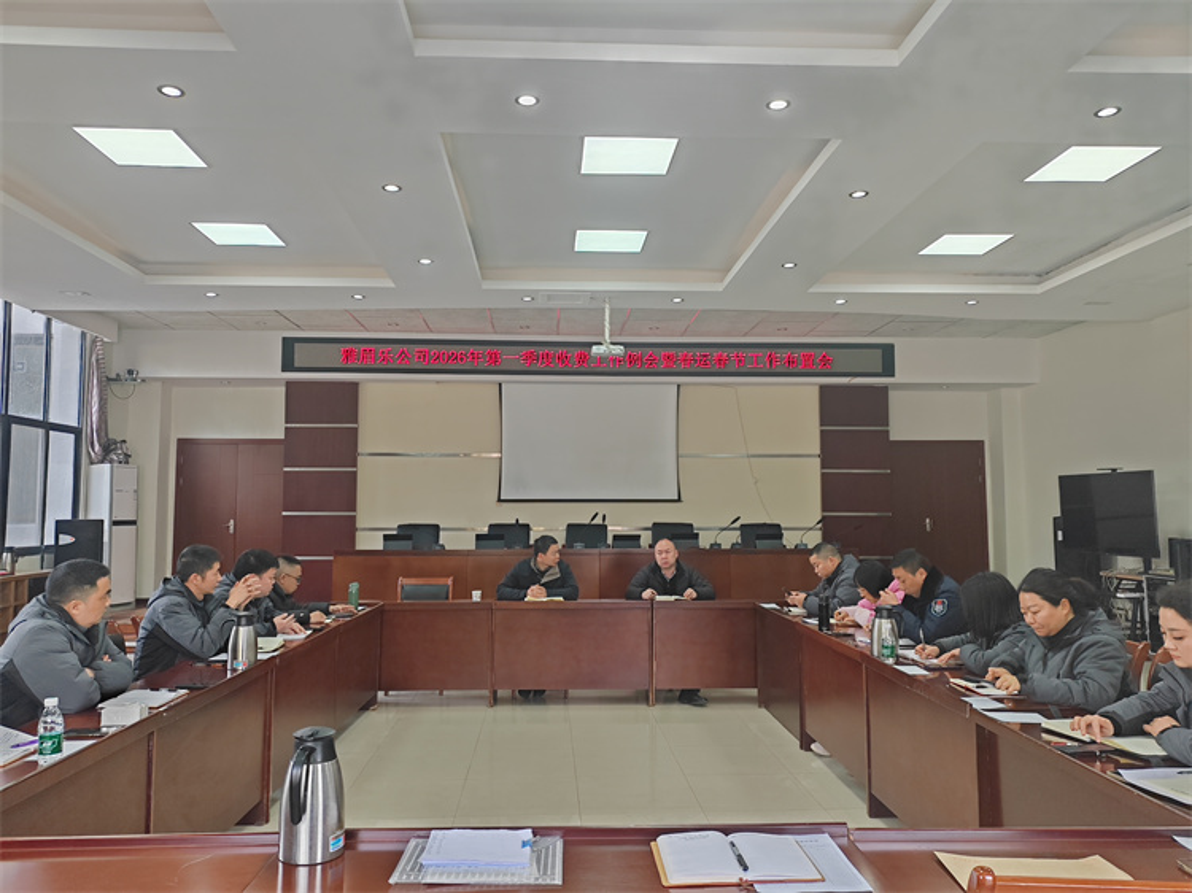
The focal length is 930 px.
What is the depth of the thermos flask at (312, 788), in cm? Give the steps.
Edges: (312, 727), (312, 865)
Real size ≈ 27.8 cm
Size in pixels = 865 - 727 = 138 px
Distance = focal length · real size / size in pixels = 930 · 27.8 / 138 = 187.3 cm
